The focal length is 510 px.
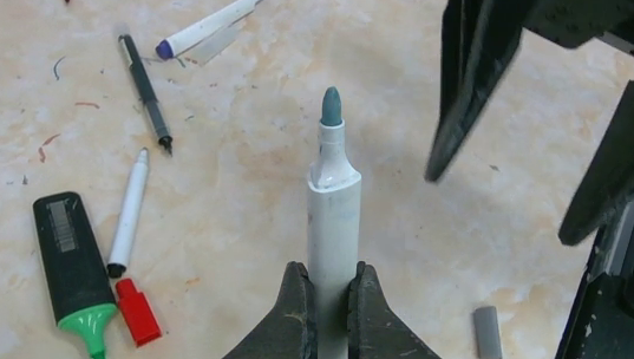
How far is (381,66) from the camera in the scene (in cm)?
40.9

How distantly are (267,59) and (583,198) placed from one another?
25.1 cm

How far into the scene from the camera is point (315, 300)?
0.110m

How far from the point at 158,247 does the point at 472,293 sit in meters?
0.186

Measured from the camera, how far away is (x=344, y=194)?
0.109 meters

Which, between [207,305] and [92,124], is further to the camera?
[92,124]

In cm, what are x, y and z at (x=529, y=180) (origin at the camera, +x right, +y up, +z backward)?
(15.6, -0.1, -36.9)

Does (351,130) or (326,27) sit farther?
(326,27)

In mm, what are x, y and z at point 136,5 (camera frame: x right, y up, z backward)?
(-135, 130, -395)

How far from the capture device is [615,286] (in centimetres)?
32.4

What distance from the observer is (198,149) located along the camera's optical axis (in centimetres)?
32.8

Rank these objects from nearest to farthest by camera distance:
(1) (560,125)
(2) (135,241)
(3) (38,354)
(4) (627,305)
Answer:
1. (3) (38,354)
2. (2) (135,241)
3. (4) (627,305)
4. (1) (560,125)

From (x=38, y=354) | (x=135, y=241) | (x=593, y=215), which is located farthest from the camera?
(x=135, y=241)

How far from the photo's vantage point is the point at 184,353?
25.3 centimetres

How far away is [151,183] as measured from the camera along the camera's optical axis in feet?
1.008

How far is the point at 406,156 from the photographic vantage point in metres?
0.359

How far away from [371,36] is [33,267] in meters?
0.301

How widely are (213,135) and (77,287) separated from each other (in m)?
0.130

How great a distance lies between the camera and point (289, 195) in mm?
320

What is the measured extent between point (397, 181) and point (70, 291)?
0.675 feet

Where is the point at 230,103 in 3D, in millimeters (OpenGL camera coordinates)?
(-59, 52, -356)

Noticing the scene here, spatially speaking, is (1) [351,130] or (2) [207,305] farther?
(1) [351,130]

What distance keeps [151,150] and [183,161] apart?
0.068 ft
